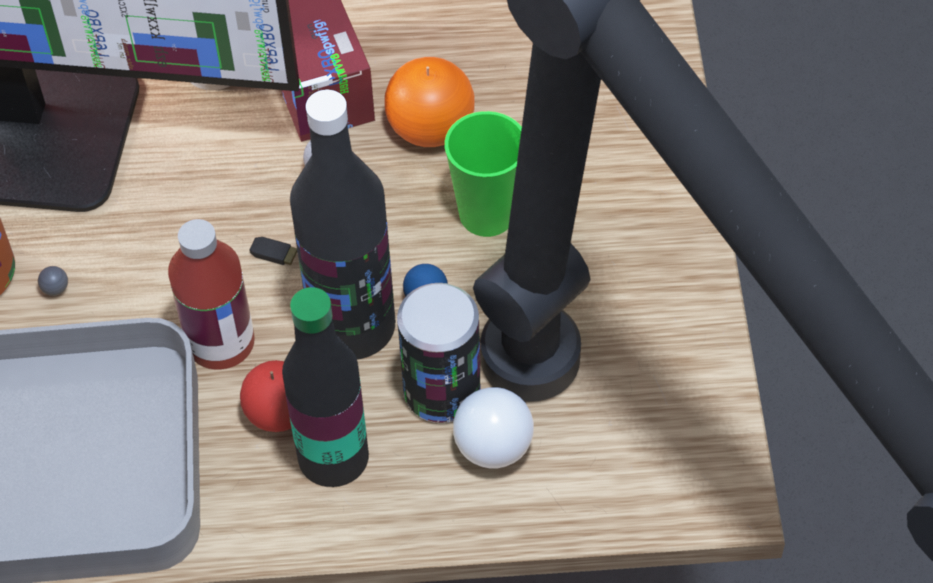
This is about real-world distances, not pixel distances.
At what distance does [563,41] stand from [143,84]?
72.6cm

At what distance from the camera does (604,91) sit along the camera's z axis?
73.60 inches

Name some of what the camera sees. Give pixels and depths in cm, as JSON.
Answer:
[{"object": "plug", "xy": [272, 251], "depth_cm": 176.2}]

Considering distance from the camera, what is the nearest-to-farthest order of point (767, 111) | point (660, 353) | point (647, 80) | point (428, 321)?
1. point (647, 80)
2. point (428, 321)
3. point (660, 353)
4. point (767, 111)

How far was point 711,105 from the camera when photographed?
4.127 ft

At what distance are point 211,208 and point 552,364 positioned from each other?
0.363 metres

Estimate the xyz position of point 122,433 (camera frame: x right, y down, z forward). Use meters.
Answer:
(-0.291, 0.120, 1.667)

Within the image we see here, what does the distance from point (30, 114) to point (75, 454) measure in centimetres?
35.9

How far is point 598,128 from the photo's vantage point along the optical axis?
1844 mm

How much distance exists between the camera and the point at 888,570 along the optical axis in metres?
2.618

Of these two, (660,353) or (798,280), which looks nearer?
(798,280)

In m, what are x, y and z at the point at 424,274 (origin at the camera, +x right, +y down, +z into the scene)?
(-0.036, -0.015, 1.707)

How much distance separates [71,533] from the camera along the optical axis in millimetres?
1615

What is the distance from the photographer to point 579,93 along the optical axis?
1.336 m

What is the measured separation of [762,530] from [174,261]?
1.736 ft

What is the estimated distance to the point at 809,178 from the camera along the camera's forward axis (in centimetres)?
298.3

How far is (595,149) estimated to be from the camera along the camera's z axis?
183.1 centimetres

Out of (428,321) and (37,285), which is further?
(37,285)
